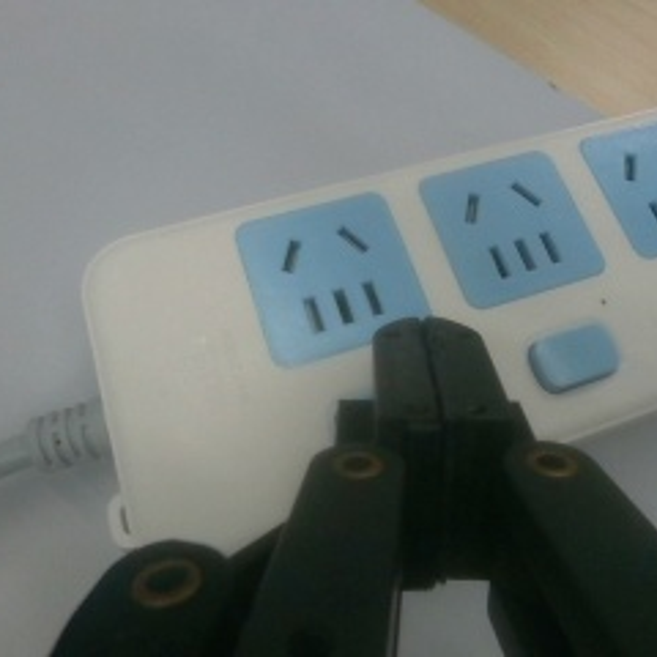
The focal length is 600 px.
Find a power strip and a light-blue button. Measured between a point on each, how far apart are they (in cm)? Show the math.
Power strip: pixel (609, 239), depth ≈ 13.6 cm
Light-blue button: pixel (573, 357), depth ≈ 12.3 cm
Offset across the image ≈ 2.9 cm
Depth offset = 13.6 − 12.3 = 1.3 cm
Straight-line distance = √(offset across the image² + depth offset²) = √(2.9² + 1.3²) = 3.2 cm
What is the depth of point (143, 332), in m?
0.119
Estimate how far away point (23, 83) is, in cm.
17.5
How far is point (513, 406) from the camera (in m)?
0.083
